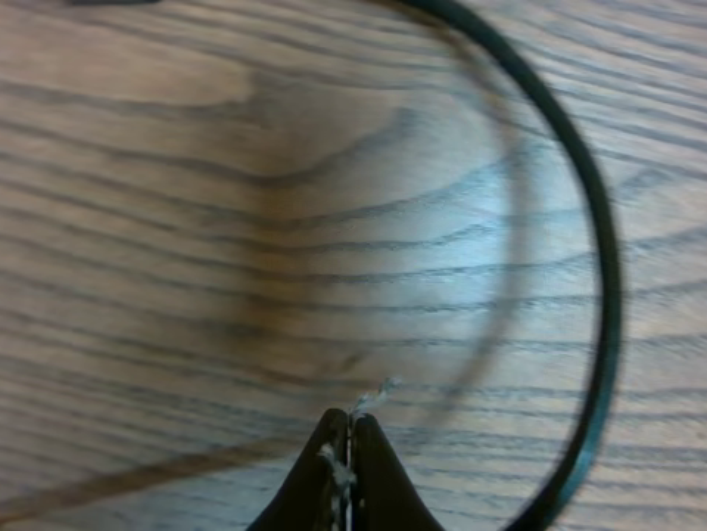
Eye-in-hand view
- Depth of the spot at pixel [467, 410] from the viewer?
- 120 millimetres.
- is the spot at pixel [564, 465] further away than 200 millimetres from cam
Return a boolean.
- False
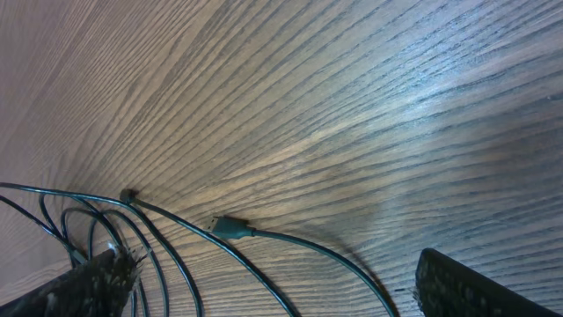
- Depth of the spot at pixel [203, 76] from the viewer?
- 220 millimetres.
- is the spot at pixel [392, 131] further away than 220 millimetres from cam
Return a boolean.
- False
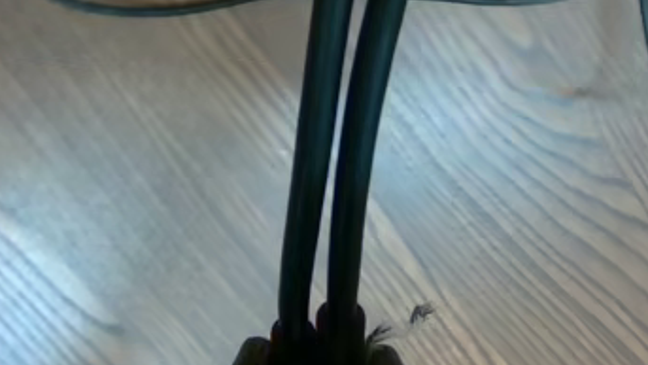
- Depth of the spot at pixel [274, 154] from the viewer?
- 339 millimetres.
- is the spot at pixel [369, 362] further away than 200 millimetres from cam
Return a boolean.
- False
